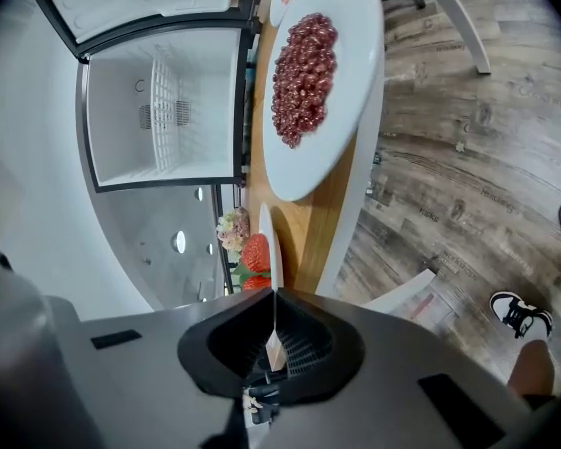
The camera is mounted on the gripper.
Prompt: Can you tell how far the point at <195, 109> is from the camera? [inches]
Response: 16.1 inches.

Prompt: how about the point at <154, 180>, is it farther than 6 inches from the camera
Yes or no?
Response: Yes.

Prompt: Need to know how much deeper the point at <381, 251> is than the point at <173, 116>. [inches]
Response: 17.0 inches.

